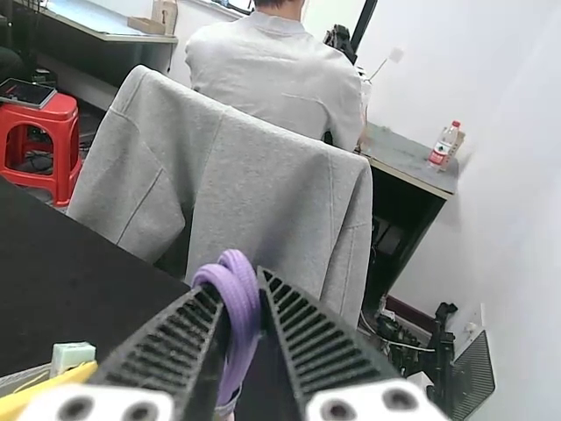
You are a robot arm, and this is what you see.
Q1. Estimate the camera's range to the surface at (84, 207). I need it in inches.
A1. 32.1 in from the camera.

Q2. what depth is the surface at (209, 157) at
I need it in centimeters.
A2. That's 71.5 cm.

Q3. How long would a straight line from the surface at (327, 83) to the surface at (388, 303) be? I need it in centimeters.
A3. Straight line: 132.1 cm.

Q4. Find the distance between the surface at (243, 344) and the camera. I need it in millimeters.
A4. That's 116 mm.

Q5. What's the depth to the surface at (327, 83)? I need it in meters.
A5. That's 0.860 m.

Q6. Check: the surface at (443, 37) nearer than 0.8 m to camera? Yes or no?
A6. no

